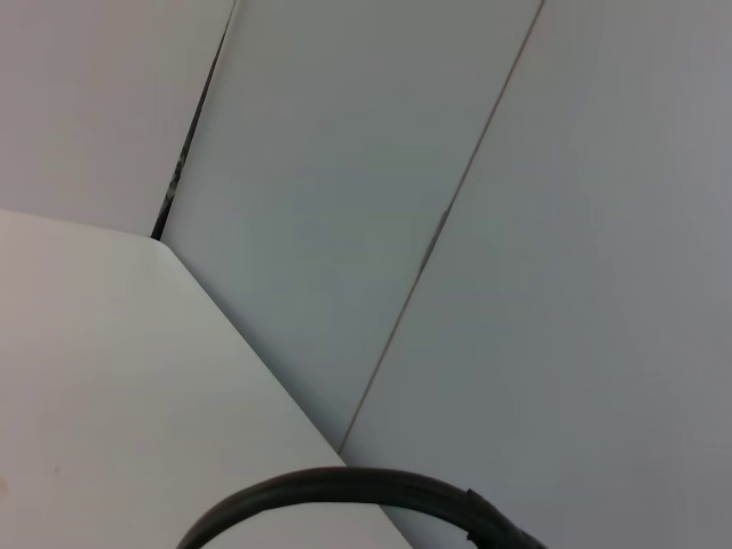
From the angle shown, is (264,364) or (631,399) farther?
(264,364)

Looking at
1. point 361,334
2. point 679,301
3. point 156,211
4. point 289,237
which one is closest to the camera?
point 679,301

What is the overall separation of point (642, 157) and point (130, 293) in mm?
454

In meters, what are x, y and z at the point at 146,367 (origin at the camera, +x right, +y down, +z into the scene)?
(-0.171, 0.069, 0.525)

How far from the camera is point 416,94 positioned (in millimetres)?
518

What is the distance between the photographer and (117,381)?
0.492 m

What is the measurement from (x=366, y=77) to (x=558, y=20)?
177 millimetres

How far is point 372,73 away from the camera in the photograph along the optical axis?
1.832ft

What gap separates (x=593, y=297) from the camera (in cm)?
39.3

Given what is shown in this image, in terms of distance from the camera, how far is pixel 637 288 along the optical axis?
0.375 m

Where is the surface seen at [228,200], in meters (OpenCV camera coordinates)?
(-0.148, -0.077, 0.705)

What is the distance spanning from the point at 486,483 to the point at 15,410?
11.36 inches

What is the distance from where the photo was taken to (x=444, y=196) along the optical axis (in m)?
0.486

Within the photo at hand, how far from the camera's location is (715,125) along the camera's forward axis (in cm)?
35.4

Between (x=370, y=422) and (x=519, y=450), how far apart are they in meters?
0.134

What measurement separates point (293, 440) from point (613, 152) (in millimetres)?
299

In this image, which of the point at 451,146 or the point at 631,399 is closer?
the point at 631,399

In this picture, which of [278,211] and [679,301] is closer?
[679,301]

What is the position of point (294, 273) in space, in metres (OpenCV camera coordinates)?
(-0.070, -0.002, 0.607)

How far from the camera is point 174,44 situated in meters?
0.706

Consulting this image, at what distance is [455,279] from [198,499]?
21.3 centimetres

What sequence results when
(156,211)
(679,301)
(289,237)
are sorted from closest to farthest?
(679,301) < (289,237) < (156,211)

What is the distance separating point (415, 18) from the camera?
20.78 inches
